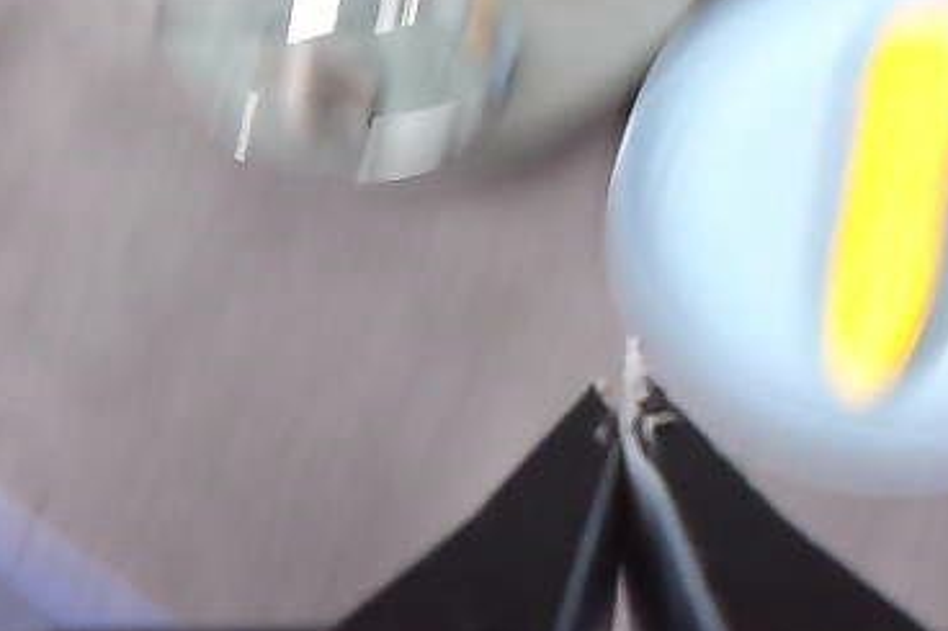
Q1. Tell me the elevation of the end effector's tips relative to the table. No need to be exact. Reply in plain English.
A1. The tips are 25cm up.

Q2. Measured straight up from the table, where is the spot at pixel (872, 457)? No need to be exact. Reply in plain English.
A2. It's 0cm up.

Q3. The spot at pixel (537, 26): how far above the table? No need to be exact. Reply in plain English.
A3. It's 8cm up.

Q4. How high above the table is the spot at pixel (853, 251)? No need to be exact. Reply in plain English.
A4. Its height is 4cm.

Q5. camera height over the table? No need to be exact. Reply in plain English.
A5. The camera is at 37cm.

